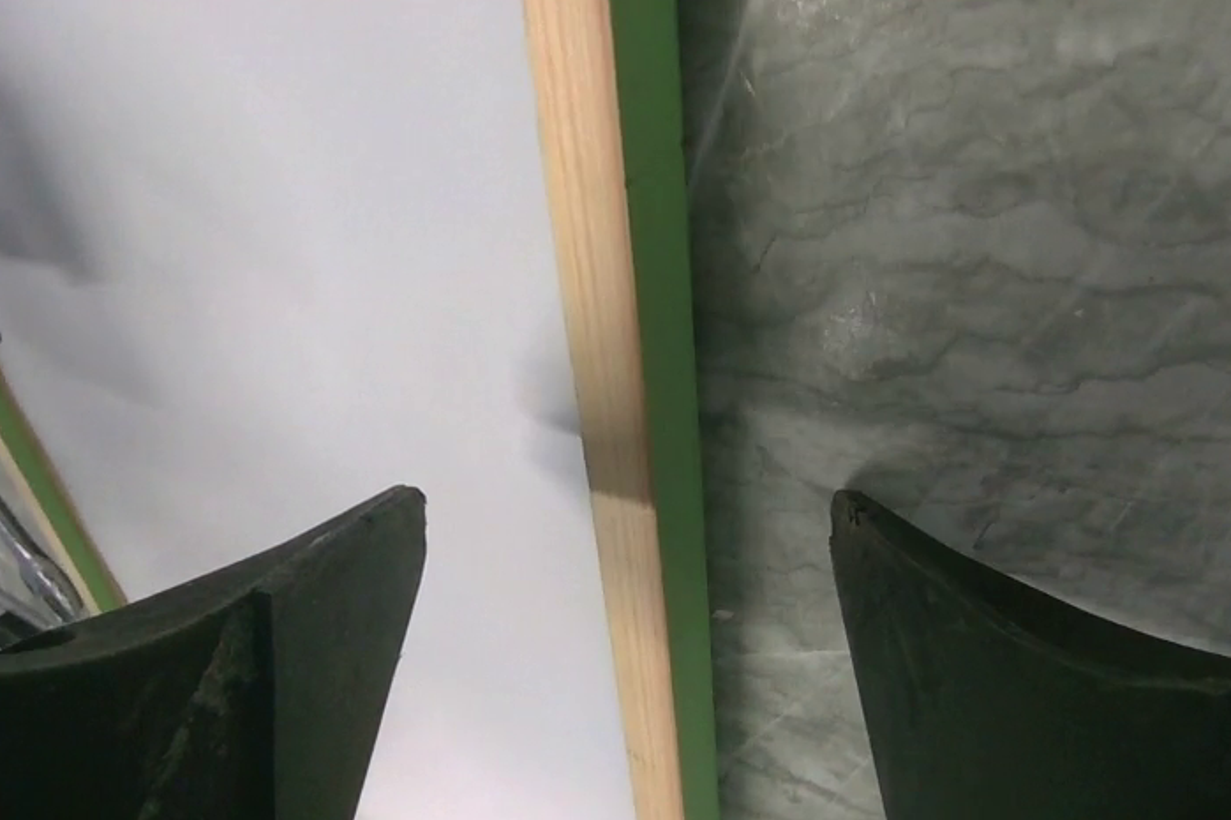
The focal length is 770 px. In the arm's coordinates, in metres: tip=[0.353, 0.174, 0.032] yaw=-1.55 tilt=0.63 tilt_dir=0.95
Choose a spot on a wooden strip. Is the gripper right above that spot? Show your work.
Wooden strip: at (570, 39)
Where the gripper would land: (634, 494)
Error right in the picture ≈ -0.009 m
Error up in the picture ≈ 0.081 m
Picture right, in the arm's axes = (cos(yaw), sin(yaw)) = (cos(-1.55), sin(-1.55)) = (0.021, -1.000)
Picture up, in the arm's axes = (-sin(yaw), cos(yaw)) = (1.000, 0.021)
Move = error right × picture right + error up × picture up = -0.009 × (0.021, -1.000) + 0.081 × (1.000, 0.021) = (0.081, 0.011) m
Target = tip + move = (0.353, 0.174) + (0.081, 0.011) = (0.434, 0.185) m
Distance to move = √(0.081² + 0.011²) = 0.082 m
Lined up (within 0.02 m)? 0.082 ≥ 0.02, so no
